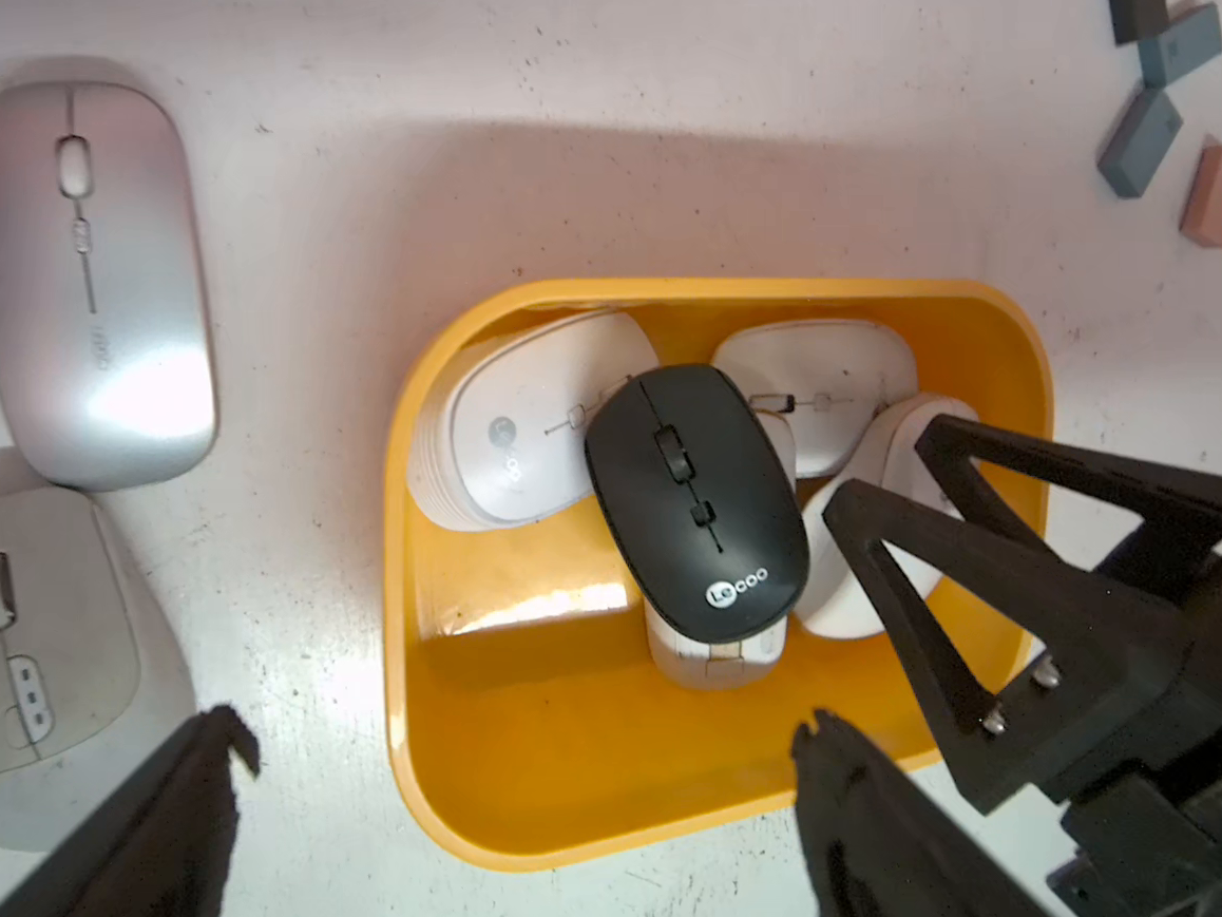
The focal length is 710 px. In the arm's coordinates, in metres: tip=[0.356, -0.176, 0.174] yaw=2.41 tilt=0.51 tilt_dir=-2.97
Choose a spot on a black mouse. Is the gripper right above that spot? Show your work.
Black mouse: pixel (691, 481)
Spot straight below the gripper: (394, 534)
Gap right in the image ≈ 0.094 m
Gap up in the image ≈ 0.005 m
Image right, in the arm's axes = (cos(yaw), sin(yaw)) = (cos(2.41), sin(2.41)) = (-0.744, 0.668)
Image up, in the arm's axes = (-sin(yaw), cos(yaw)) = (-0.668, -0.744)
Move = gap right × image right + gap up × image up = 0.094 × (-0.744, 0.668) + 0.005 × (-0.668, -0.744) = (-0.073, 0.059) m
Target = tip + move = (0.356, -0.176) + (-0.073, 0.059) = (0.283, -0.117) m
Distance to move = √((-0.073)² + 0.059²) = 0.094 m
Lined up (within 0.02 m)? 0.094 ≥ 0.02, so no
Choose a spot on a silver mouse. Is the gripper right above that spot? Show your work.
Silver mouse: pixel (86, 261)
Spot straight below the gripper: (394, 534)
Gap right in the image ≈ -0.078 m
Gap up in the image ≈ 0.069 m
Image right, in the arm's axes = (cos(yaw), sin(yaw)) = (cos(2.41), sin(2.41)) = (-0.744, 0.668)
Image up, in the arm's axes = (-sin(yaw), cos(yaw)) = (-0.668, -0.744)
Move = gap right × image right + gap up × image up = -0.078 × (-0.744, 0.668) + 0.069 × (-0.668, -0.744) = (0.012, -0.103) m
Target = tip + move = (0.356, -0.176) + (0.012, -0.103) = (0.368, -0.279) m
Distance to move = √(0.012² + (-0.103)²) = 0.104 m
Lined up (within 0.02 m)? 0.104 ≥ 0.02, so no
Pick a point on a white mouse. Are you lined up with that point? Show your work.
White mouse: pixel (30, 656)
Spot straight below the gripper: (394, 534)
Gap right in the image ≈ -0.094 m
Gap up in the image ≈ -0.032 m
Image right, in the arm's axes = (cos(yaw), sin(yaw)) = (cos(2.41), sin(2.41)) = (-0.744, 0.668)
Image up, in the arm's axes = (-sin(yaw), cos(yaw)) = (-0.668, -0.744)
Move = gap right × image right + gap up × image up = -0.094 × (-0.744, 0.668) + (-0.032) × (-0.668, -0.744) = (0.091, -0.039) m
Target = tip + move = (0.356, -0.176) + (0.091, -0.039) = (0.447, -0.215) m
Distance to move = √(0.091² + (-0.039)²) = 0.099 m
Lined up (within 0.02 m)? 0.099 ≥ 0.02, so no
